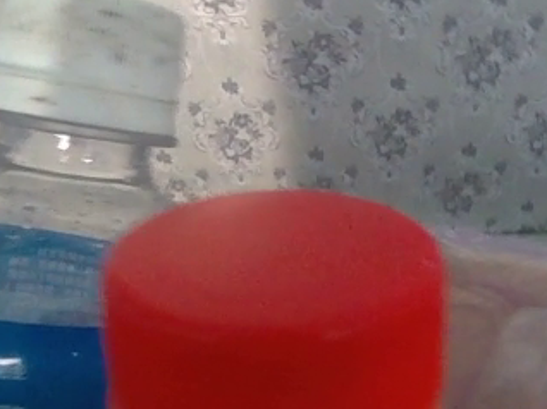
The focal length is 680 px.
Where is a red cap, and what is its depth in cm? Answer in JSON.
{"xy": [276, 318], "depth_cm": 6.9}
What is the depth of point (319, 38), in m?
0.44
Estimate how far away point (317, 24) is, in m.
0.43
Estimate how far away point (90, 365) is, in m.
0.10
